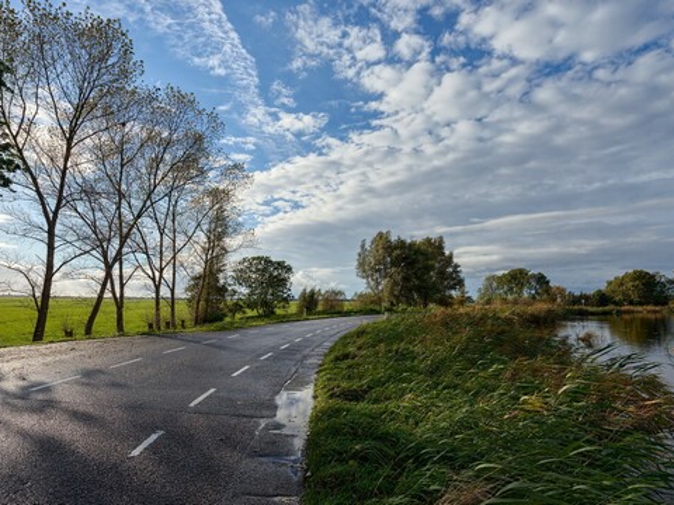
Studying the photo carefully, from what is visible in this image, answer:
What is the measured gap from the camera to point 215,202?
3861 cm

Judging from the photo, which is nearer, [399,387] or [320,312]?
[399,387]

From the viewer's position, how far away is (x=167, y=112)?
1192 inches

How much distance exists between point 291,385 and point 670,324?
42857 millimetres

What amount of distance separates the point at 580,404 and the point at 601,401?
79 centimetres

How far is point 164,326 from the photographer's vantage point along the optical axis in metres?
43.1

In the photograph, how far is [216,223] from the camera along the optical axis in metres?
40.4

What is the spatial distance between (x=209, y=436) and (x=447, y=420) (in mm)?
3528

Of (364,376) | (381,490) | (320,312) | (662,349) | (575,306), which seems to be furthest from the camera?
(575,306)

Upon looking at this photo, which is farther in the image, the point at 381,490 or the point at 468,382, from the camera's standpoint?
the point at 468,382

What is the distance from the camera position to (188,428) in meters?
7.03

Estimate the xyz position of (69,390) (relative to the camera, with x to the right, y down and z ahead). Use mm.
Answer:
(-5684, 2936, 9226)

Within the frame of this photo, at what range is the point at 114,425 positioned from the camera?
6.93 m

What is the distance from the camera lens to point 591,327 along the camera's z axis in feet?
121

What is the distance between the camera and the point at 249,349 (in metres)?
18.1

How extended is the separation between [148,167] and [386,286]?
39.9 m

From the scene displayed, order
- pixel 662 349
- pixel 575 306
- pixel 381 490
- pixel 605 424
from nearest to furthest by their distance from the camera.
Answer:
1. pixel 381 490
2. pixel 605 424
3. pixel 662 349
4. pixel 575 306

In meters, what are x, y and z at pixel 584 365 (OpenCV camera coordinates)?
(5.37, 2.46, 9.95)

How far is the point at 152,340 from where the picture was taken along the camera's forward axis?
69.9 feet

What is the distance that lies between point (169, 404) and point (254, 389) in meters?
2.44

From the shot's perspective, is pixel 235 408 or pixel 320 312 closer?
pixel 235 408

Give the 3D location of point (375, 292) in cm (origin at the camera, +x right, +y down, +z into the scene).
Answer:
(587, 623, 6950)

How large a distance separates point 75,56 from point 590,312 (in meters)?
74.3
